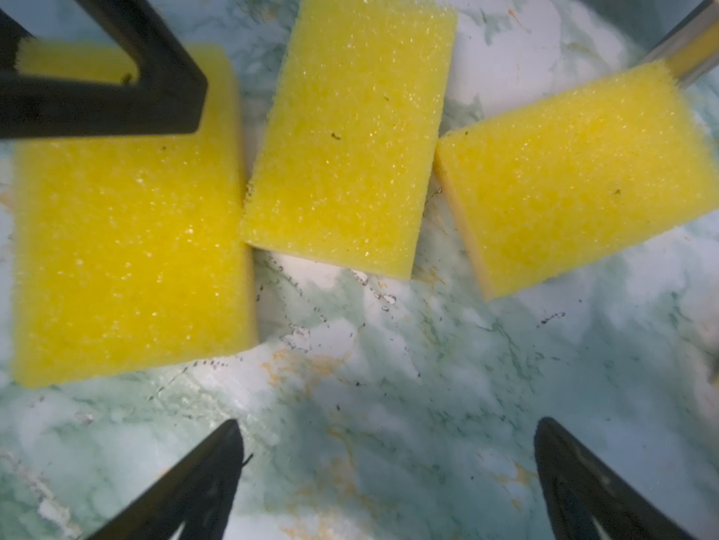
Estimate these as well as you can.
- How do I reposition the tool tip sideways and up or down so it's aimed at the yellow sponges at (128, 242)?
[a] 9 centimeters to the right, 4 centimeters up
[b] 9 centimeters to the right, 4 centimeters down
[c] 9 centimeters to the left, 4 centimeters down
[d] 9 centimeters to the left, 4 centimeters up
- [d] 9 centimeters to the left, 4 centimeters up
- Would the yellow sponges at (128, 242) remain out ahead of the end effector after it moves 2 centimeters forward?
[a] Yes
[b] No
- [a] Yes
